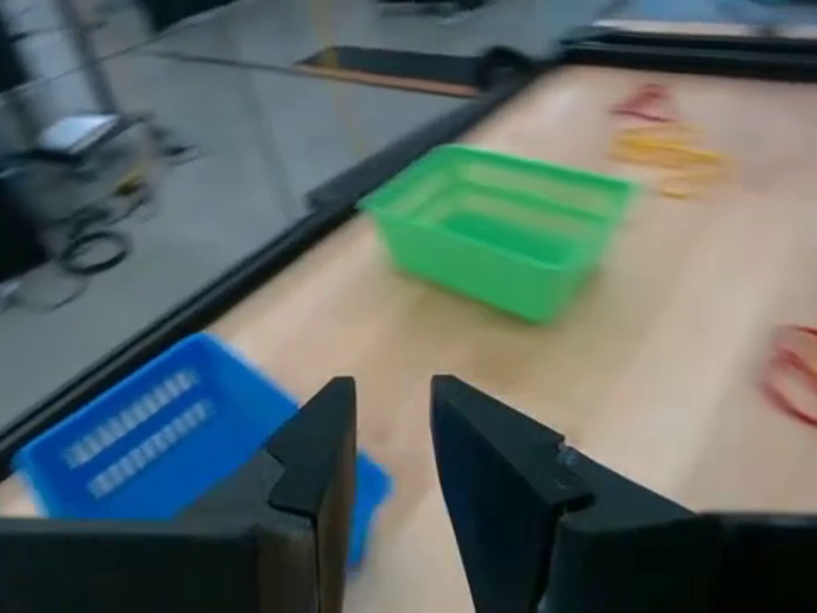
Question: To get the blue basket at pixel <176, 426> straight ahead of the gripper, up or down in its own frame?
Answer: The gripper should go down.

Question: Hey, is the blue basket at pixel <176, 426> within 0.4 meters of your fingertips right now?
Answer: Yes.

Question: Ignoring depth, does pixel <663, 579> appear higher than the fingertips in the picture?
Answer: No.

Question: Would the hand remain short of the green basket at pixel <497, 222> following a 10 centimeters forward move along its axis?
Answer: Yes.

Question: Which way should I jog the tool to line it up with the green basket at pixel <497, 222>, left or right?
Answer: Should be right.

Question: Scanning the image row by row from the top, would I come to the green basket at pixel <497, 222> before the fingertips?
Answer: Yes.

